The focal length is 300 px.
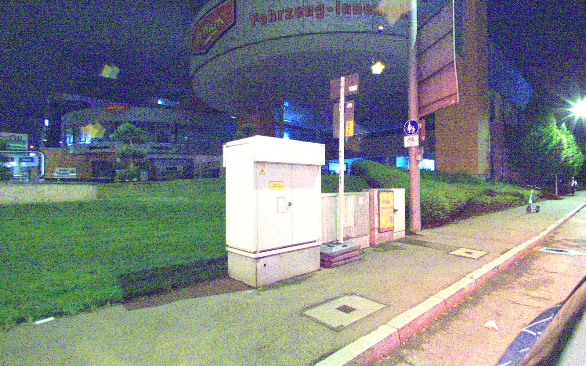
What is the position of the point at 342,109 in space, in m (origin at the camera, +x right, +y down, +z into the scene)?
(0.93, -1.18, 5.26)

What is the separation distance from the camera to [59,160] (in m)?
53.3

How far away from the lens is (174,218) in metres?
6.57

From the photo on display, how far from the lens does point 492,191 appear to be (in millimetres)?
18381

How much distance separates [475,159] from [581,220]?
1342cm

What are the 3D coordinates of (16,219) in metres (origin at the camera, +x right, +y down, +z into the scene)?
(-4.56, 0.64, 5.06)

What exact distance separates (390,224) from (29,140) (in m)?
63.7

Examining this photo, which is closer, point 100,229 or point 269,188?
point 269,188

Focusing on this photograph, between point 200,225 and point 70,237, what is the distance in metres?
2.28

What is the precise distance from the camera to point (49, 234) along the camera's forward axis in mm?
4809

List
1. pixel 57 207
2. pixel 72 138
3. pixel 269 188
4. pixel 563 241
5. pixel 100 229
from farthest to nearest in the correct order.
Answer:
pixel 72 138 → pixel 563 241 → pixel 57 207 → pixel 100 229 → pixel 269 188

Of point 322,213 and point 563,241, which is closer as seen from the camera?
point 322,213

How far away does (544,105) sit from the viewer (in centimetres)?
2897

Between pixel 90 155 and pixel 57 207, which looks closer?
pixel 57 207

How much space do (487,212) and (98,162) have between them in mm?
62919

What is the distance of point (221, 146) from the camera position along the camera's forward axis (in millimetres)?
53532

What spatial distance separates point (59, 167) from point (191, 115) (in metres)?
25.7

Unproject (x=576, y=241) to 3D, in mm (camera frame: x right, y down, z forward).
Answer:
(7087, 1465, 7456)

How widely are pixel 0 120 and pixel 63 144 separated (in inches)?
973

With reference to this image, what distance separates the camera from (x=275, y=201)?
410 cm

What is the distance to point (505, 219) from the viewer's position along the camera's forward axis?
10.8m

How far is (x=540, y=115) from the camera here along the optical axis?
2961cm

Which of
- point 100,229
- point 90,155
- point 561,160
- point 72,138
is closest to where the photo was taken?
point 100,229
